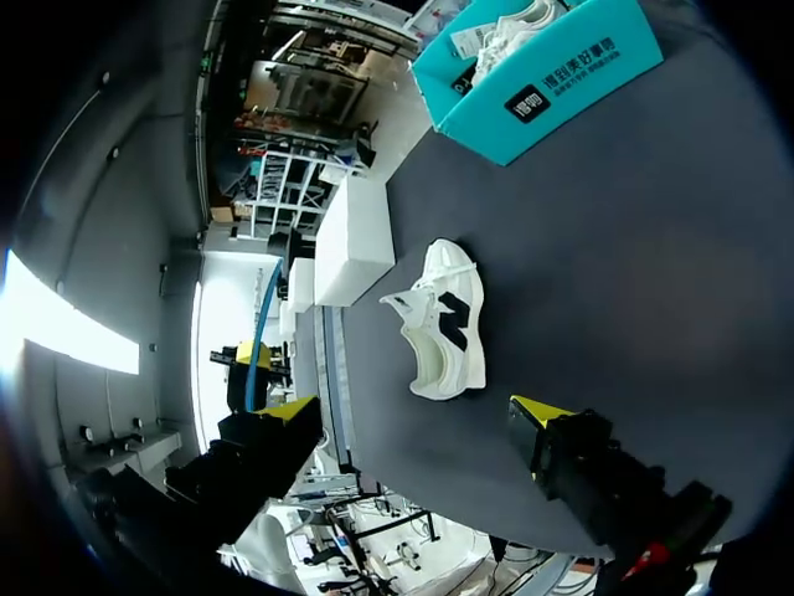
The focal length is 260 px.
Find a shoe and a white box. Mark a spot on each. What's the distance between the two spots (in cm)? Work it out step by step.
Shoe: pixel (439, 309), depth ≈ 42.3 cm
White box: pixel (354, 255), depth ≈ 64.0 cm
Offset in the image plane ≈ 23.7 cm
Depth offset = 64.0 - 42.3 = 21.7 cm
Straight-line distance = √(offset in the image plane² + depth offset²) = √(23.7² + 21.7²) = 32.1 cm
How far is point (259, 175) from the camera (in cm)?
279.3
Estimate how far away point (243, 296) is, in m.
4.06
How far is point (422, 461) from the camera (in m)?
0.57
